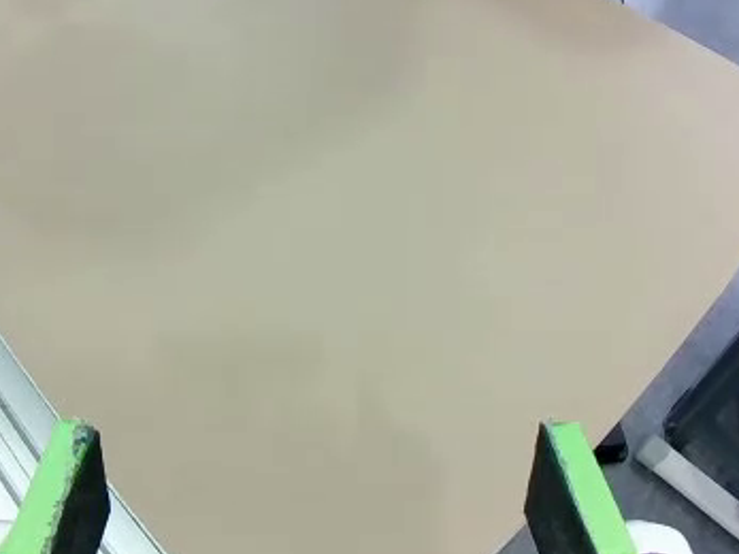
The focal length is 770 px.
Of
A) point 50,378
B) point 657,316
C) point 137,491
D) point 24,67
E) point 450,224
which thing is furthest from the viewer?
point 24,67

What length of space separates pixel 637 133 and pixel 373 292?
254 mm

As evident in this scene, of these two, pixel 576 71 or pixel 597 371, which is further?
pixel 576 71

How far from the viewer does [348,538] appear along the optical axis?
1.128 feet

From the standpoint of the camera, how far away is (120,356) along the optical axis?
40.0 cm

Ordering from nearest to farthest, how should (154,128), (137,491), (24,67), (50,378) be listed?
(137,491)
(50,378)
(154,128)
(24,67)

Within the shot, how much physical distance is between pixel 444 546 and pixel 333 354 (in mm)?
120

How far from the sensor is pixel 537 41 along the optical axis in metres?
0.619

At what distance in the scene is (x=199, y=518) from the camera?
1.128ft

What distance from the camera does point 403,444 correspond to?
1.237 feet

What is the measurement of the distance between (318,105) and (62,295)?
23.2cm

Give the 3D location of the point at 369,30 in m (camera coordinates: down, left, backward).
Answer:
(-0.203, -0.002, -0.614)

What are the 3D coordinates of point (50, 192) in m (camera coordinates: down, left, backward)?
(-0.055, 0.211, -0.477)

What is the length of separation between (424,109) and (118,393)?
0.300m

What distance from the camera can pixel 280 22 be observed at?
0.620m

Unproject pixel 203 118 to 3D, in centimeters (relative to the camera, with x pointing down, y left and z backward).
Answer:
(-11.3, 11.8, -53.2)

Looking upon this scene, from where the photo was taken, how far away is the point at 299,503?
1.159 ft

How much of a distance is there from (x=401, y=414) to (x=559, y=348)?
0.099 meters

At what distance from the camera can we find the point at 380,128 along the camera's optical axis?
1.750 feet

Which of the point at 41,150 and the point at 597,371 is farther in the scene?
the point at 41,150

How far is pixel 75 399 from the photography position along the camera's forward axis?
380 millimetres

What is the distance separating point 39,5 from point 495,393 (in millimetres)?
537
